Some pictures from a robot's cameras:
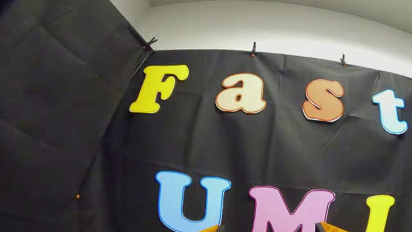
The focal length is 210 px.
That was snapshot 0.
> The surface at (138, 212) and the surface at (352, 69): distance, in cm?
about 121.4 centimeters
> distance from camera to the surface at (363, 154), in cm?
about 58.7 centimeters
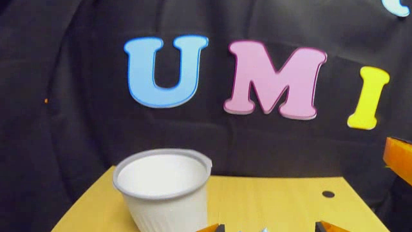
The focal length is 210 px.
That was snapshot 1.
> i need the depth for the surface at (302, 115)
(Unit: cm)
about 58.0 centimeters
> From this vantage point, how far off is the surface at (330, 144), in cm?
about 59.8 centimeters
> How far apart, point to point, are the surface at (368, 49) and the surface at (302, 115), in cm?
about 34.7 centimeters
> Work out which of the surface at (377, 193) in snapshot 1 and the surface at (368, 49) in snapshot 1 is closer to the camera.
the surface at (368, 49) in snapshot 1
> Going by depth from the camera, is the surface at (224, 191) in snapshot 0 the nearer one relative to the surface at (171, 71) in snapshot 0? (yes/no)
yes
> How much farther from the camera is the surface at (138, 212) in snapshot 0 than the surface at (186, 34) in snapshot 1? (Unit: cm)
21.0 centimeters
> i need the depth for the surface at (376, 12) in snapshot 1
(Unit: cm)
about 44.0 centimeters
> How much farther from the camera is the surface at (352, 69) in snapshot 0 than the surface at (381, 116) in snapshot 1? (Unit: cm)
23.7 centimeters
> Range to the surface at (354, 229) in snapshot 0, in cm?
about 49.9 centimeters
